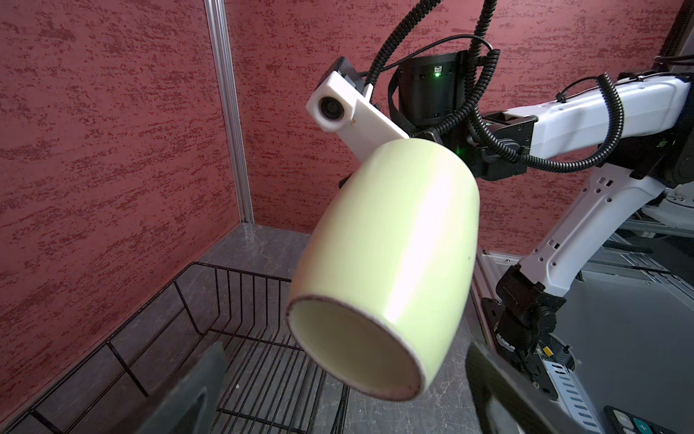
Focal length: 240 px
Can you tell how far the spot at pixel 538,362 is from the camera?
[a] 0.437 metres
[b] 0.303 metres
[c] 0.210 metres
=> a
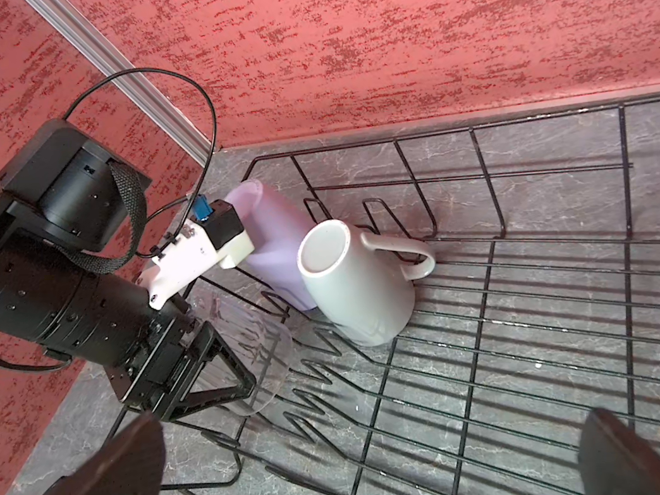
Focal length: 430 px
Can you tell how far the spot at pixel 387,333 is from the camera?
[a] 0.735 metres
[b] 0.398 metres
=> b
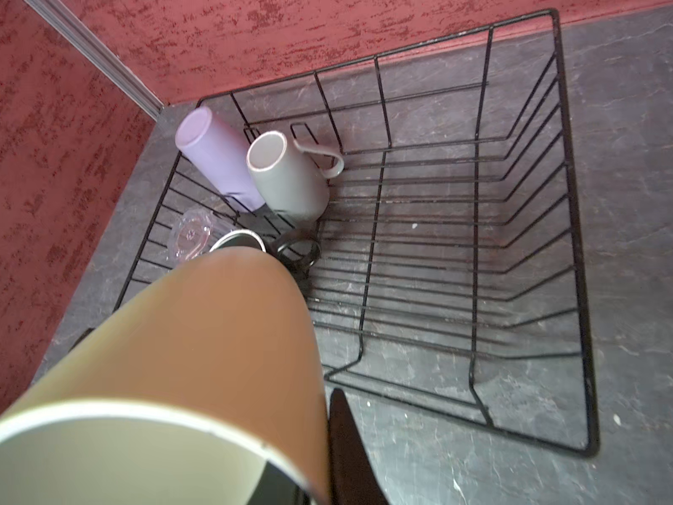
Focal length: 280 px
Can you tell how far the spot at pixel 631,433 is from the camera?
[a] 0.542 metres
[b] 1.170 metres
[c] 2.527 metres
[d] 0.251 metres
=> d
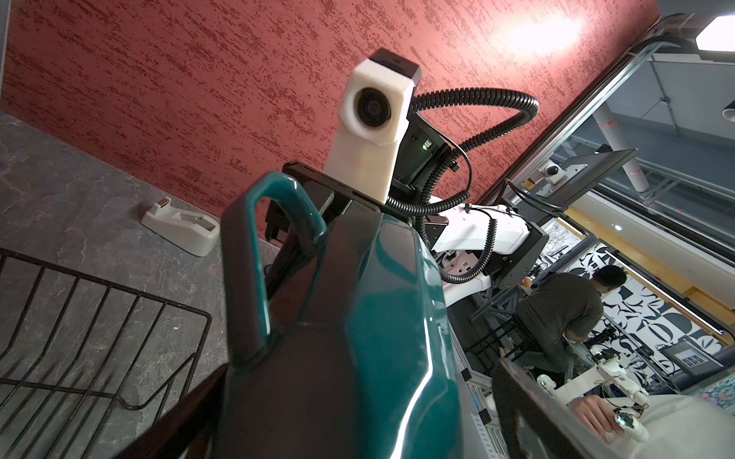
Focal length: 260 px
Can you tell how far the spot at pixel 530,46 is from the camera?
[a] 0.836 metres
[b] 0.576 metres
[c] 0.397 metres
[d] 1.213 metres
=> b
